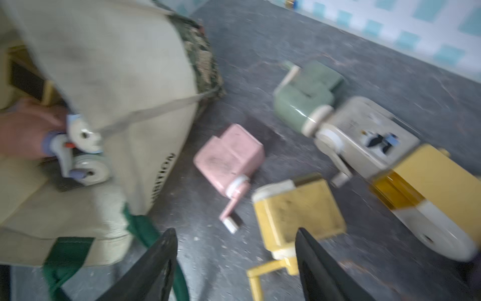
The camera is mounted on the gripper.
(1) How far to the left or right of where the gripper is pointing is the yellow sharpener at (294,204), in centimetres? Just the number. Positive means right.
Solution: 6.3
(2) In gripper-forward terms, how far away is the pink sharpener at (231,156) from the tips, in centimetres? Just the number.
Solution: 12.4
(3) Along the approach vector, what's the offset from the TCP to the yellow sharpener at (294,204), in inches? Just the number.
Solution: 3.1
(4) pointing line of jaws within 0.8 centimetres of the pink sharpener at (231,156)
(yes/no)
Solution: No.
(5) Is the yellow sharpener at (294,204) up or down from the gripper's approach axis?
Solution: down
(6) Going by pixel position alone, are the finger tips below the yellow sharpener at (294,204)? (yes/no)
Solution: Yes.
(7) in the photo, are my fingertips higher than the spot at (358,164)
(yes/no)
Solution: No.
